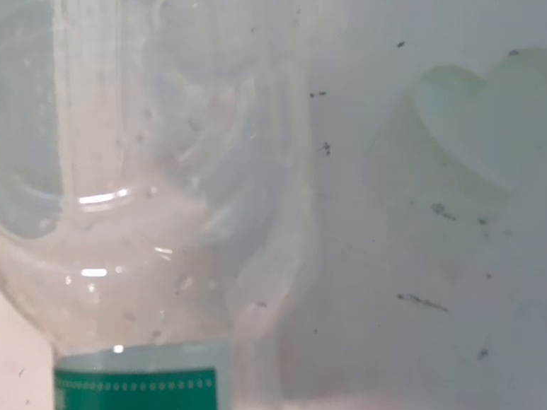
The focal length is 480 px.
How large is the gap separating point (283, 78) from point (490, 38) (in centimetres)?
5.2

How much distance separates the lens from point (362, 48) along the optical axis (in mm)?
143

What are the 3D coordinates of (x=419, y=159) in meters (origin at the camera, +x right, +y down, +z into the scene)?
(0.036, -0.011, 0.137)

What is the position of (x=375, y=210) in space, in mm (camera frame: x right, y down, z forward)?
(25, 2, 137)

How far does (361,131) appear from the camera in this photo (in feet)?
0.459

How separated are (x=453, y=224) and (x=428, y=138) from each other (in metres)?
0.022

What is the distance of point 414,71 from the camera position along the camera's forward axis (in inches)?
5.54

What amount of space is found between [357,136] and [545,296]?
0.187 ft

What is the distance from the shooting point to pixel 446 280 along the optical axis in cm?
13.3

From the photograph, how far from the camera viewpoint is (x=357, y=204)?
13.7cm

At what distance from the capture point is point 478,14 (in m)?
0.141

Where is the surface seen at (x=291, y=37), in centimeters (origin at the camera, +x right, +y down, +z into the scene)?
(0.4, -4.5, 14.5)

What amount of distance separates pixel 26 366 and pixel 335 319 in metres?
0.096

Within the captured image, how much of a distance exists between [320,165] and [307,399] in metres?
0.060

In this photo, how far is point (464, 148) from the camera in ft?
0.448

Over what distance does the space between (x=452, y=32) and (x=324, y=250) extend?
0.063 m

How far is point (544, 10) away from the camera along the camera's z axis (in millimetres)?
140

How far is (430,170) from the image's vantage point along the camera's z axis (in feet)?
0.448
